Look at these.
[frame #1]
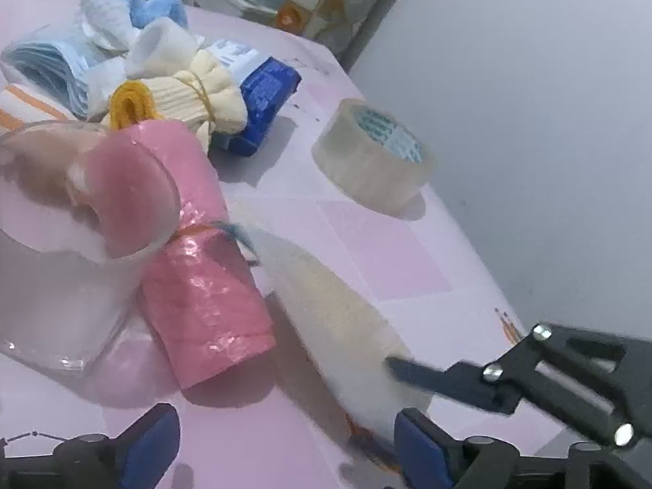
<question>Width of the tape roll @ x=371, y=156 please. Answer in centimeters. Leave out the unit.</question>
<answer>9.5</answer>
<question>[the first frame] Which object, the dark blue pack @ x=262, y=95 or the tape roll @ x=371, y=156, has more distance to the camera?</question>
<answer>tape roll</answer>
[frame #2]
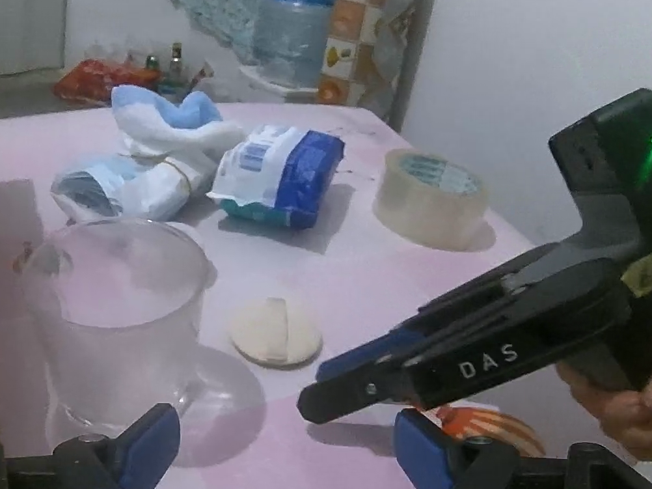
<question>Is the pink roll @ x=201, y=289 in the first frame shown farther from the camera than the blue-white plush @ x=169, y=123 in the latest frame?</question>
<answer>No</answer>
